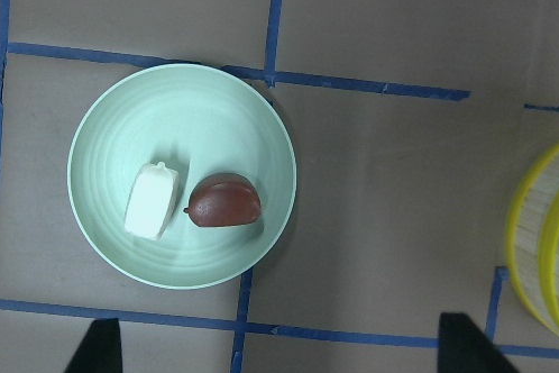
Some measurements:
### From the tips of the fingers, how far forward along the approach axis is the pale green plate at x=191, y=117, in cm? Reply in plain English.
32.2 centimeters.

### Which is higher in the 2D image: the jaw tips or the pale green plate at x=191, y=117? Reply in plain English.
In the 2D image, the pale green plate at x=191, y=117 appears higher than the jaw tips.

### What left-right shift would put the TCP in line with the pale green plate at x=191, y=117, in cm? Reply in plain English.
Estimate: 5.5 centimeters to the left.

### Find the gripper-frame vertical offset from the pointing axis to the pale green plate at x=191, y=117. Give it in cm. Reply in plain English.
Estimate: 4.6 centimeters up.

